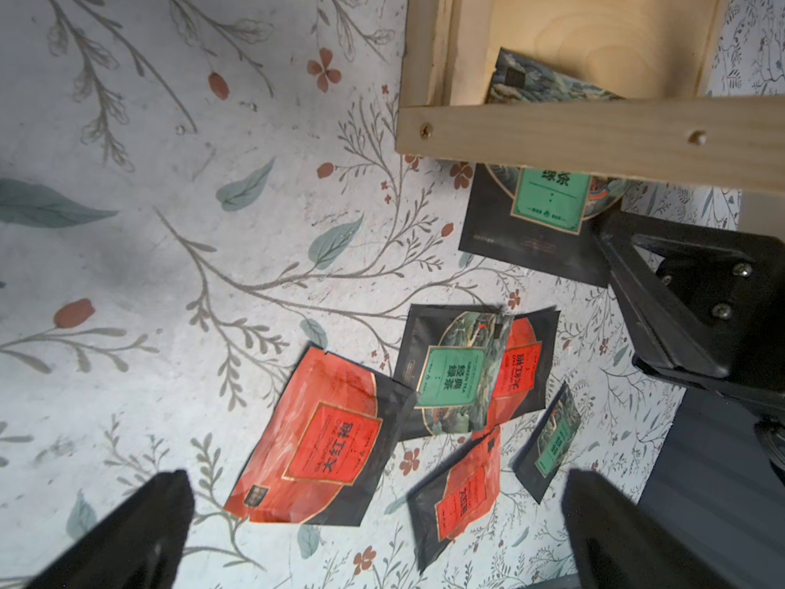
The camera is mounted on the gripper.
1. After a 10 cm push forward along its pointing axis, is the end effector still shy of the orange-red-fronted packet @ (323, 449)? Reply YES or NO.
NO.
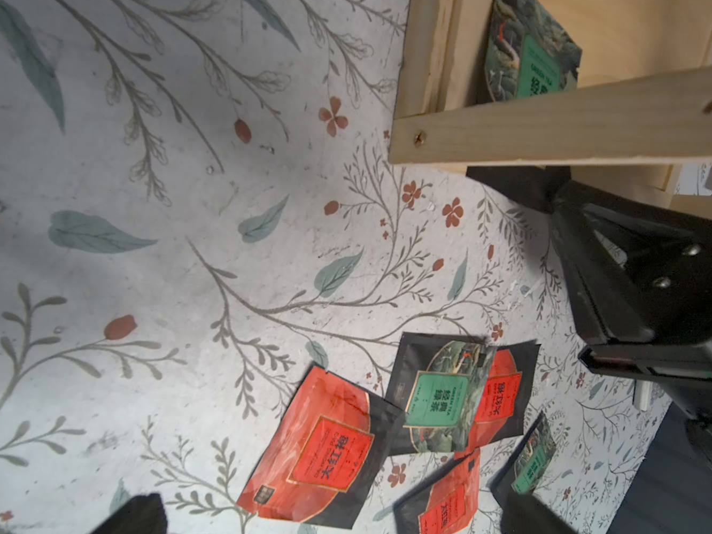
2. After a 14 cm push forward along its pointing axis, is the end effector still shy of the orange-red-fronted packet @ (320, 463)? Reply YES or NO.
NO.
